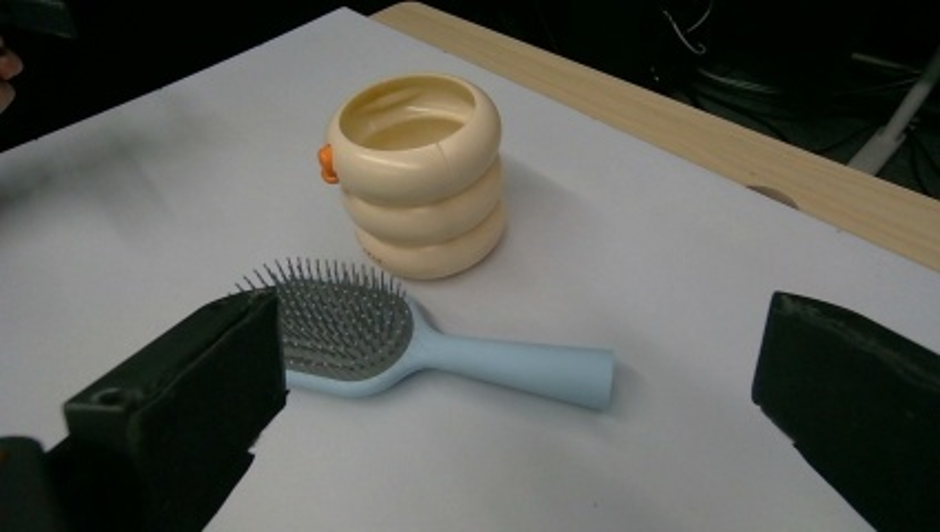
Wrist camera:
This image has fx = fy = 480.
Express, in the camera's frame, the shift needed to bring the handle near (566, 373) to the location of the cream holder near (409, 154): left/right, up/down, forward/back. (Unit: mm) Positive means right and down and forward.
-79, -111, +6
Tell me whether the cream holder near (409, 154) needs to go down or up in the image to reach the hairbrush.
down
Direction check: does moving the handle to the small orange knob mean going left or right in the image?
left
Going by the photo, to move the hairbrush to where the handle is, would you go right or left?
right
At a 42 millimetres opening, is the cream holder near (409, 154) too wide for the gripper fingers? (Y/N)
Y
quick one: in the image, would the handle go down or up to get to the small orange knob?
up
